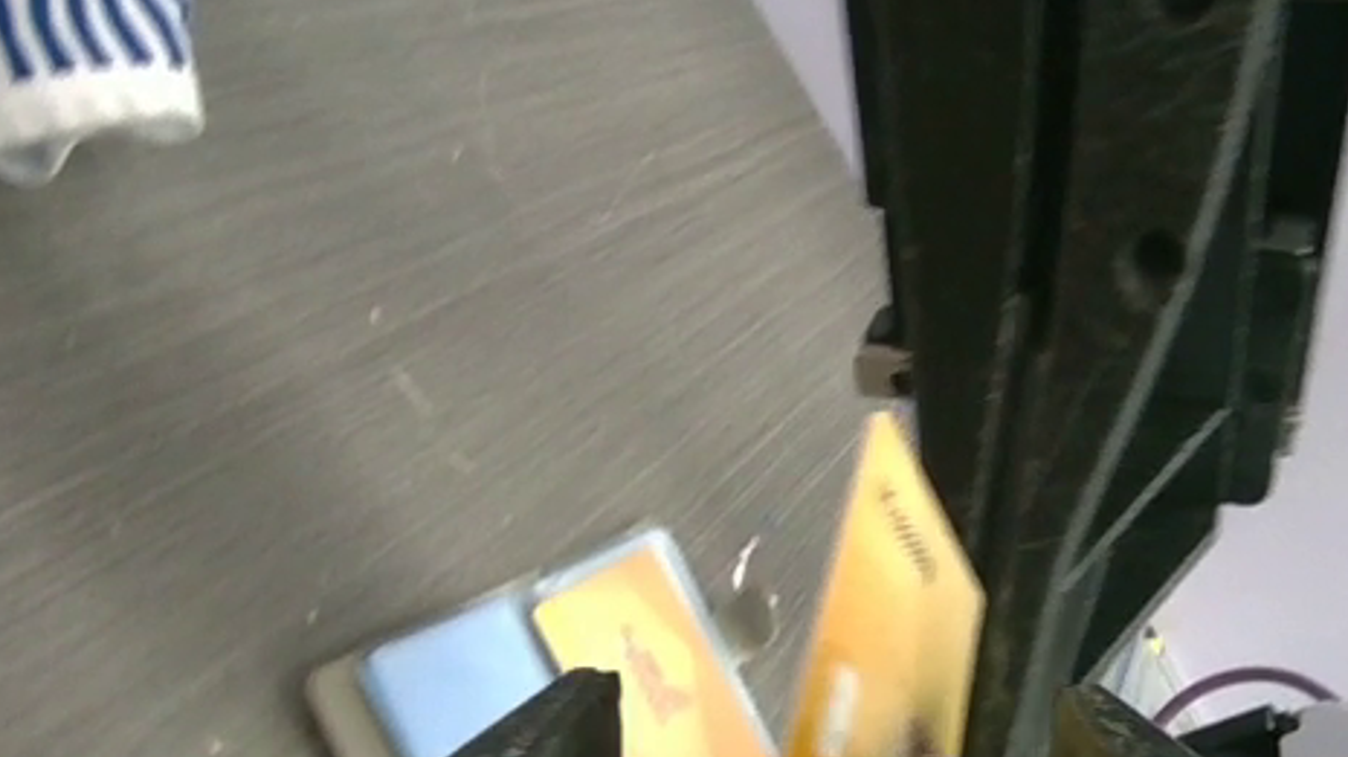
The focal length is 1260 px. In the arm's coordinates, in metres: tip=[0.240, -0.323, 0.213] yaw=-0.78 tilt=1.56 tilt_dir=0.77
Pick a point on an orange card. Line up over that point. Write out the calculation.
Orange card: pixel (871, 752)
Going straight down, the gripper lands at: (831, 703)
Error right in the image ≈ -0.001 m
Error up in the image ≈ -0.009 m
Image right, in the arm's axes = (cos(yaw), sin(yaw)) = (cos(-0.78), sin(-0.78)) = (0.711, -0.703)
Image up, in the arm's axes = (-sin(yaw), cos(yaw)) = (0.703, 0.711)
Move = error right × image right + error up × image up = -0.001 × (0.711, -0.703) + (-0.009) × (0.703, 0.711) = (-0.007, -0.006) m
New position = tip + move = (0.240, -0.323) + (-0.007, -0.006) = (0.233, -0.329) m
Length of the move = √((-0.007)² + (-0.006)²) = 0.009 m
Lined up before the move (within 0.02 m)? 0.009 < 0.02, so yes
